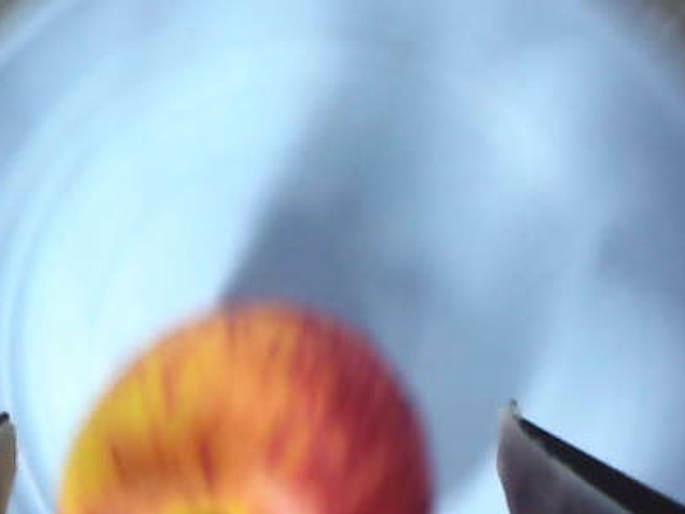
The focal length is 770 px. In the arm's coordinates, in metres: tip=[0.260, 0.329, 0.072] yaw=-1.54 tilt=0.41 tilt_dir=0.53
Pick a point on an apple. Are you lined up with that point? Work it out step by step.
Apple: pixel (252, 494)
Where the gripper would land: (264, 434)
Offset right in the picture ~ -0.001 m
Offset up in the picture ~ -0.009 m
Picture right, in the arm's axes = (cos(yaw), sin(yaw)) = (cos(-1.54), sin(-1.54)) = (0.031, -1.000)
Picture up, in the arm's axes = (-sin(yaw), cos(yaw)) = (1.000, 0.031)
Move = offset right * picture right + offset up * picture up = -0.001 * (0.031, -1.000) + (-0.009) * (1.000, 0.031) = (-0.009, 0.001) m
New position = tip + move = (0.260, 0.329) + (-0.009, 0.001) = (0.251, 0.330) m
Length of the move = sqrt((-0.009)**2 + 0.001**2) = 0.009 m
Lined up (within 0.02 m)? 0.009 < 0.02, so yes
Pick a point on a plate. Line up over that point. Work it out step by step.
Plate: pixel (389, 136)
Where the gripper would land: (264, 434)
Offset right in the picture ~ 0.018 m
Offset up in the picture ~ 0.060 m
Picture right, in the arm's axes = (cos(yaw), sin(yaw)) = (cos(-1.54), sin(-1.54)) = (0.031, -1.000)
Picture up, in the arm's axes = (-sin(yaw), cos(yaw)) = (1.000, 0.031)
Move = offset right * picture right + offset up * picture up = 0.018 * (0.031, -1.000) + 0.060 * (1.000, 0.031) = (0.061, -0.016) m
New position = tip + move = (0.260, 0.329) + (0.061, -0.016) = (0.321, 0.313) m
Length of the move = sqrt(0.061**2 + (-0.016)**2) = 0.063 m
Lined up to begin with (within 0.02 m)? 0.063 >= 0.02, so no
